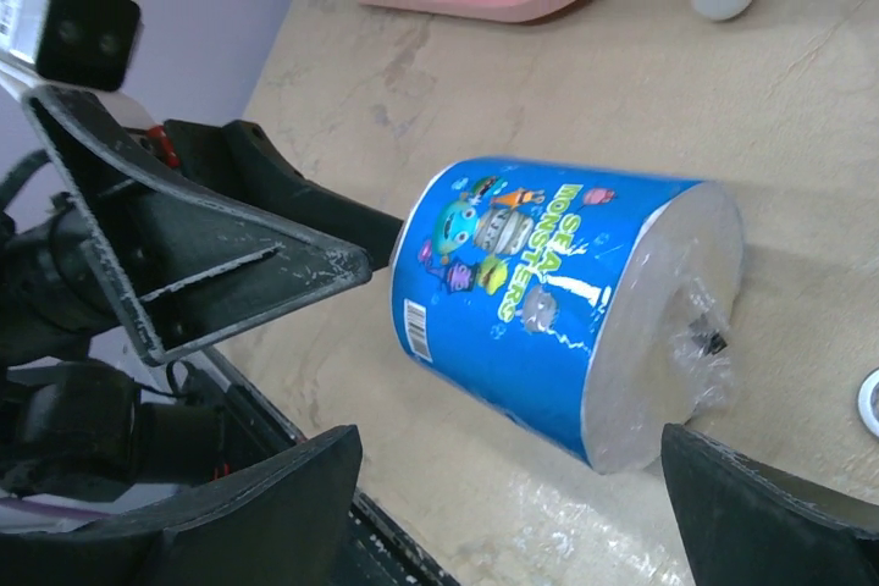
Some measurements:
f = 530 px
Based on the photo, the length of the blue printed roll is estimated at 13.6 centimetres.
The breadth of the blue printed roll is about 9.3 centimetres.
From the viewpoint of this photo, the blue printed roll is 16.3 centimetres away.
